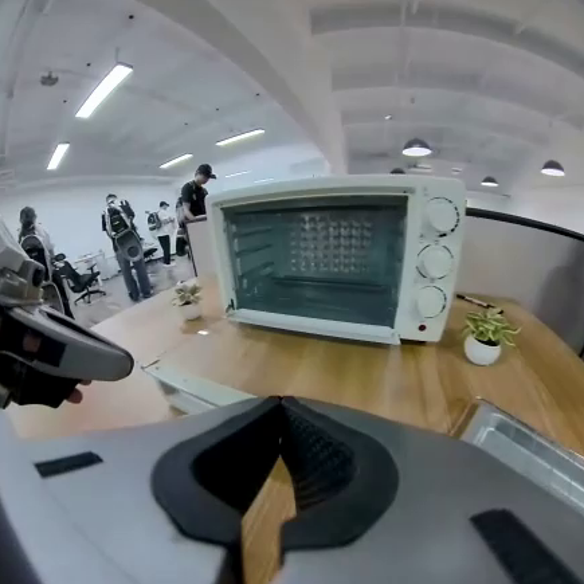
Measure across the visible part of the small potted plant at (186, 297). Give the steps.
Actual size: about 9.0 cm
Endpoints: (186, 282), (186, 320)
Size in the image = 320 - 282 = 38 px
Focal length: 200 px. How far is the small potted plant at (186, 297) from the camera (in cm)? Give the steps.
Distance from the camera = focal length * actual size / size in the image = 200 * 9.0 / 38 = 47.4 cm
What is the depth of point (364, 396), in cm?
23.2
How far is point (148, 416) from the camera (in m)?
0.215
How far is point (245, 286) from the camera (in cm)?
43.4
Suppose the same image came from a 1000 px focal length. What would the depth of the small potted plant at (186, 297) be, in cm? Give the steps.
Distance from the camera = focal length * actual size / size in the image = 1000 * 9.0 / 38 = 236.8 cm
